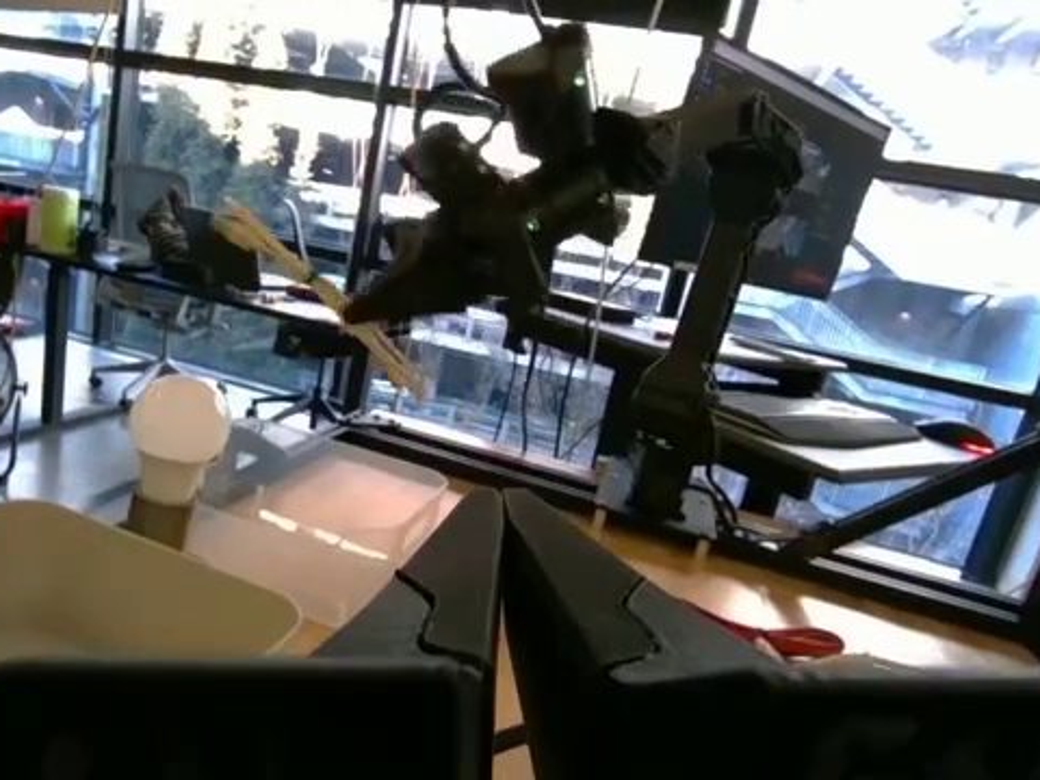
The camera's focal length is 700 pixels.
Operator: From end to end, how long is the white bulb at x=178, y=419? (Unit: inches) Return JSON.
Robot: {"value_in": 3.1}
Operator: How wide should I open the fingers to get around the white bulb at x=178, y=419? (Unit: inches) Return JSON.
Robot: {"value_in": 2.0}
